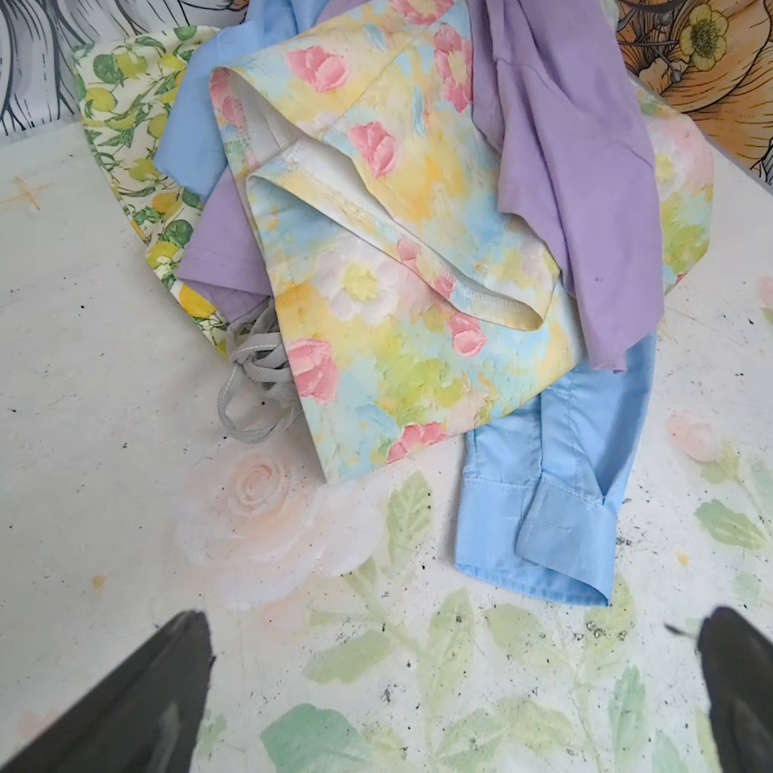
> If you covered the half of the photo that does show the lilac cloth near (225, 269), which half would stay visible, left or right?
right
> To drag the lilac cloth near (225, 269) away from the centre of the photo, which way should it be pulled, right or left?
left
